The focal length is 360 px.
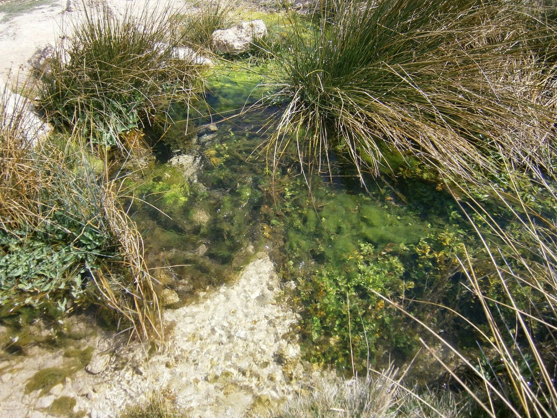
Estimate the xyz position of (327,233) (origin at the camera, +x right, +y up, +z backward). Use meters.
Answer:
(0.31, -0.16, -2.33)

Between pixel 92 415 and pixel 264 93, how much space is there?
2.85 metres

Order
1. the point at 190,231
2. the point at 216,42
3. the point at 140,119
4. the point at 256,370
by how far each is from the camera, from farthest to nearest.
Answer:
1. the point at 216,42
2. the point at 140,119
3. the point at 190,231
4. the point at 256,370

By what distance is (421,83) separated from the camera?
8.32ft

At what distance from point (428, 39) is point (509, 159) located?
1049 mm

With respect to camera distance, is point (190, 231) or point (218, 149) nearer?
point (190, 231)

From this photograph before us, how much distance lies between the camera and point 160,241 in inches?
86.9

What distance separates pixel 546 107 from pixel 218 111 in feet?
8.26

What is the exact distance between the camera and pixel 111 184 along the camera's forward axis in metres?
2.33

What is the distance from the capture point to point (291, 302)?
6.57 feet

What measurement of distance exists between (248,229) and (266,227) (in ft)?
0.39

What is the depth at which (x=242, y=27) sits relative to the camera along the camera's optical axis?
420cm

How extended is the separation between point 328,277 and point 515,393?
986mm

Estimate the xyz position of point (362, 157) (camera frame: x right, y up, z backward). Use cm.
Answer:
(65, 40, -282)

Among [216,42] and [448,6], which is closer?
[448,6]

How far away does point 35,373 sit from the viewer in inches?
65.4

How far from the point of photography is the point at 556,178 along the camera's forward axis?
250cm

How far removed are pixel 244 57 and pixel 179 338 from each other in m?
3.34

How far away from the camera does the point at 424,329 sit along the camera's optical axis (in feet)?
6.11

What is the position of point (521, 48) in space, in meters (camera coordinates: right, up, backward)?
(1.64, 1.08, -2.46)

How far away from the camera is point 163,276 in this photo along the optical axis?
2.04m

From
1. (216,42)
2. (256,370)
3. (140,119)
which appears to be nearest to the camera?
(256,370)
